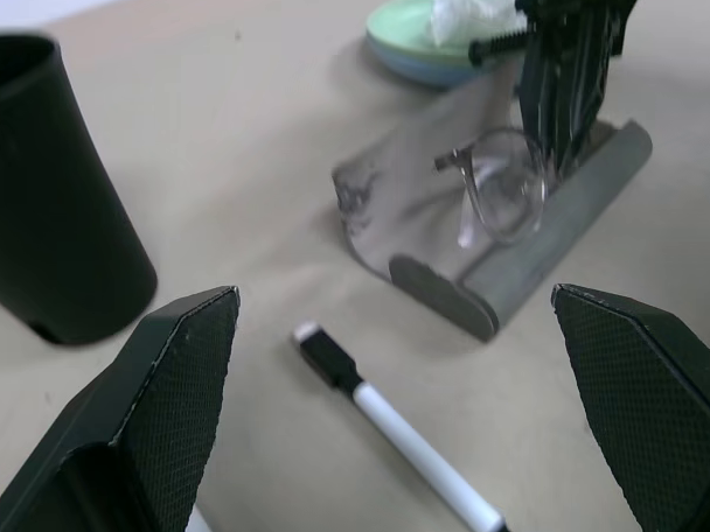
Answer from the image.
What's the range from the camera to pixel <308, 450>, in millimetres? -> The depth is 166mm.
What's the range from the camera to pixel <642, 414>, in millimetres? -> The depth is 72mm.
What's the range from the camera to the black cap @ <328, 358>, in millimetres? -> The depth is 179mm.
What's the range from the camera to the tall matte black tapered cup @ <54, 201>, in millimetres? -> The depth is 163mm.
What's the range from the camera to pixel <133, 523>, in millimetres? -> The depth is 62mm.
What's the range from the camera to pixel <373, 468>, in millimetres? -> The depth is 161mm.
